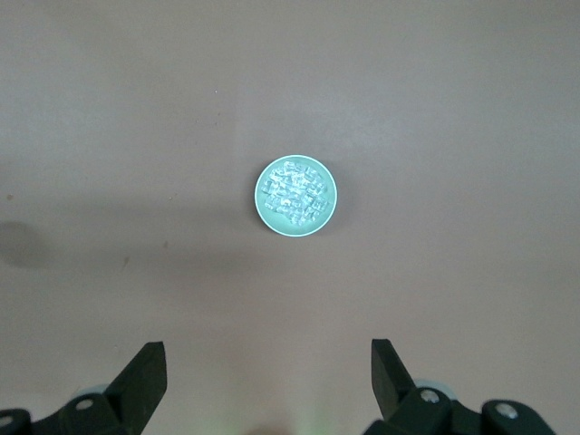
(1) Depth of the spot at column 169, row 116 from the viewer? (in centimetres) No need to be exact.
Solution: about 60 cm
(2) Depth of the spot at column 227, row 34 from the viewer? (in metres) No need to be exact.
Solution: about 0.58 m
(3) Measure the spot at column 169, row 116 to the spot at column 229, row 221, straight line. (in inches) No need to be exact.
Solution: about 8 in
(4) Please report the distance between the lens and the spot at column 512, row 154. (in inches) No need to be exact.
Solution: about 24 in
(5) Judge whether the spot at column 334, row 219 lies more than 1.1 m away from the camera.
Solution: no
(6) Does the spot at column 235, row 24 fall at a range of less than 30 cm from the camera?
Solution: no
